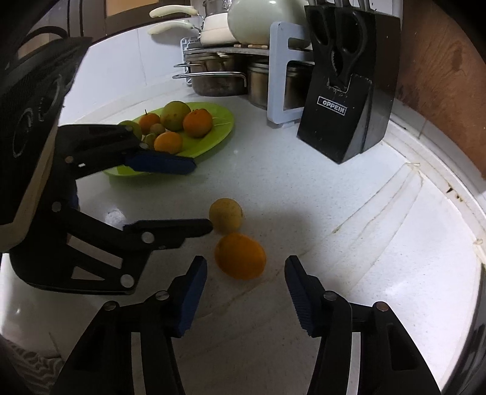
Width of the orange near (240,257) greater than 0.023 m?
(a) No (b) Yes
b
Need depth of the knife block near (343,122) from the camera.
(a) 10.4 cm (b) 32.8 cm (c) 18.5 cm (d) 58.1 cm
c
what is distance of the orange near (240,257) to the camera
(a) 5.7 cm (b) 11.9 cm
b
